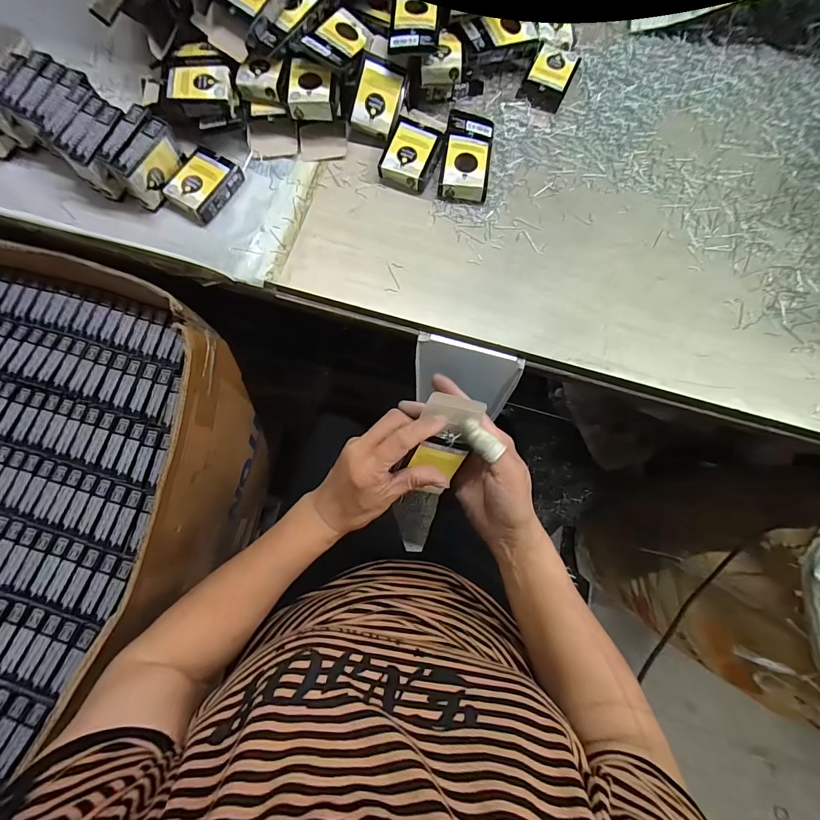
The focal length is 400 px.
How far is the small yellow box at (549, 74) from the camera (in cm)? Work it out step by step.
Endpoints: (562, 50), (534, 107)
Physical size ≈ 7.8 cm
Size in pixels = √((562 - 534)² + (107 - 50)²) = 64 px
Depth = focal length × physical size / size in pixels = 400 × 7.8 / 64 = 48.8 cm
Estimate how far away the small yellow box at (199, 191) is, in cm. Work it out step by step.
Endpoints: (224, 157), (180, 213)
Physical size ≈ 7.9 cm
Size in pixels = √((224 - 180)² + (213 - 157)²) = 71 px
Depth = focal length × physical size / size in pixels = 400 × 7.9 / 71 = 44.5 cm
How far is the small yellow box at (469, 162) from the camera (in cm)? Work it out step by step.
Endpoints: (472, 113), (458, 203)
Physical size ≈ 10.4 cm
Size in pixels = √((472 - 458)² + (203 - 113)²) = 91 px
Depth = focal length × physical size / size in pixels = 400 × 10.4 / 91 = 45.7 cm
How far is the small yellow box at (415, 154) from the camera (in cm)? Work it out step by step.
Endpoints: (431, 118), (400, 189)
Physical size ≈ 8.9 cm
Size in pixels = √((431 - 400)² + (189 - 118)²) = 77 px
Depth = focal length × physical size / size in pixels = 400 × 8.9 / 77 = 46.2 cm
